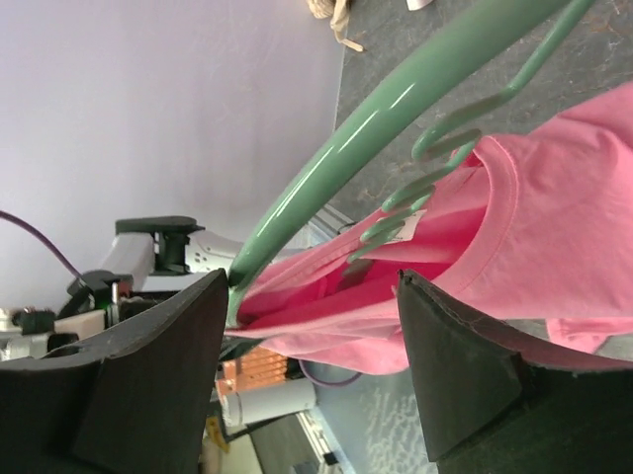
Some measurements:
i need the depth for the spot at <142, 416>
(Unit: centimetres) Maybe 7.7 centimetres.
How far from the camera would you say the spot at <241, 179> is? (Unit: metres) Depth: 0.827 metres.
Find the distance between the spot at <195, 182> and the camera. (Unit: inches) The depth is 31.1 inches.
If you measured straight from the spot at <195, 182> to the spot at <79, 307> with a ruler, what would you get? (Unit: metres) Roughly 0.449 metres in a straight line.
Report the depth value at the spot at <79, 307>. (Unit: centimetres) Around 38.0 centimetres.
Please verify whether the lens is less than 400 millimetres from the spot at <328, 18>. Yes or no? No
